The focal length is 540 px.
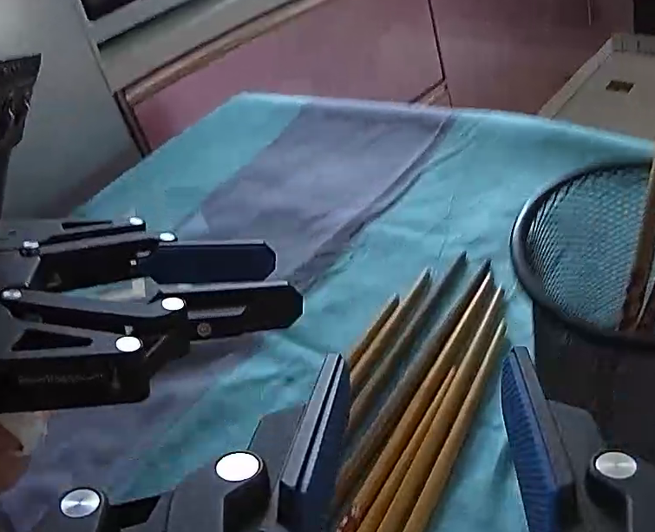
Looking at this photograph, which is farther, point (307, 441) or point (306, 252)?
point (306, 252)

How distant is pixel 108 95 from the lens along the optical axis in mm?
605

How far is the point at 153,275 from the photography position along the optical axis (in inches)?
8.71

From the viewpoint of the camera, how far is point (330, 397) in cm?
10.7

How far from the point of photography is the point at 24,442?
0.181 meters

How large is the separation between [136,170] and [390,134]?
283 mm

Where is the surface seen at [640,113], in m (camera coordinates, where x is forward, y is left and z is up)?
(1.623, -1.112, 0.551)

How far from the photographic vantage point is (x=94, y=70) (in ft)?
1.903

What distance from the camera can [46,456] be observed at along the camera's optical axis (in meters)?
0.275

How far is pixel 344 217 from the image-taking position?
35.9 cm

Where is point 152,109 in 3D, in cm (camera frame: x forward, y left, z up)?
(72.9, 26.3, 22.1)

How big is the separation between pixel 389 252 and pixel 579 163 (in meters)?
0.140

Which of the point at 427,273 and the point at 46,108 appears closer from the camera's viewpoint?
the point at 427,273

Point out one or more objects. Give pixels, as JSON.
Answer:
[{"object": "cup", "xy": [649, 321]}]

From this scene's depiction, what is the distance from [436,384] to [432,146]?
20.8 centimetres

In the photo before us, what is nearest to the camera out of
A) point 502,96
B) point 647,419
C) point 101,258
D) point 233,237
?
point 647,419

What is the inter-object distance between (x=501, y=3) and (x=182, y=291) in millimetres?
1438

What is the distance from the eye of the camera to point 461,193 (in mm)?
341
